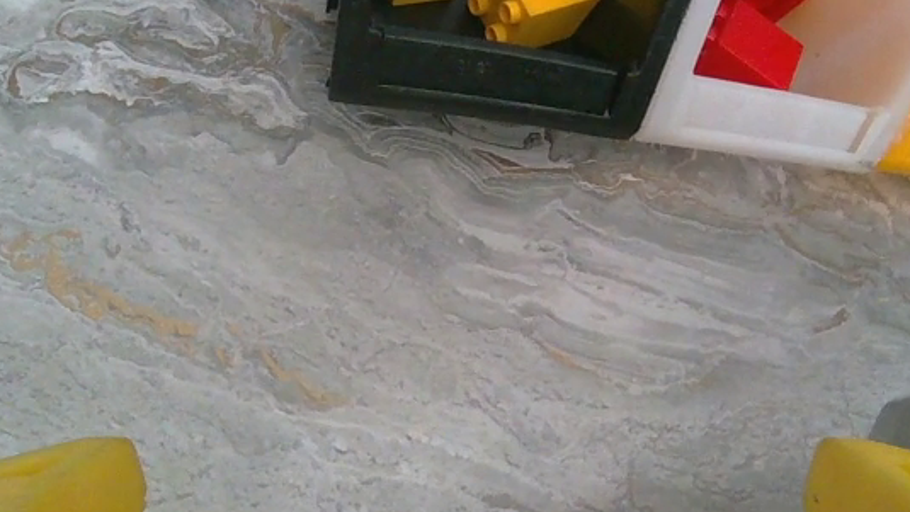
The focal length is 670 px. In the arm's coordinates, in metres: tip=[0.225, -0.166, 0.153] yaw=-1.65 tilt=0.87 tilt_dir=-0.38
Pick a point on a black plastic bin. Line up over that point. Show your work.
Black plastic bin: pixel (490, 89)
Where the gripper would land: (332, 480)
Gap right in the picture ≈ 0.041 m
Gap up in the picture ≈ 0.130 m
Picture right, in the arm's axes = (cos(yaw), sin(yaw)) = (cos(-1.65), sin(-1.65)) = (-0.079, -0.997)
Picture up, in the arm's axes = (-sin(yaw), cos(yaw)) = (0.997, -0.079)
Move = gap right · picture right + gap up · picture up = 0.041 · (-0.079, -0.997) + 0.130 · (0.997, -0.079) = (0.126, -0.051) m
New position = tip + move = (0.225, -0.166) + (0.126, -0.051) = (0.351, -0.217) m
Distance to move = √(0.126² + (-0.051)²) = 0.136 m
Lined up already (within 0.02 m)? 0.136 ≥ 0.02, so no
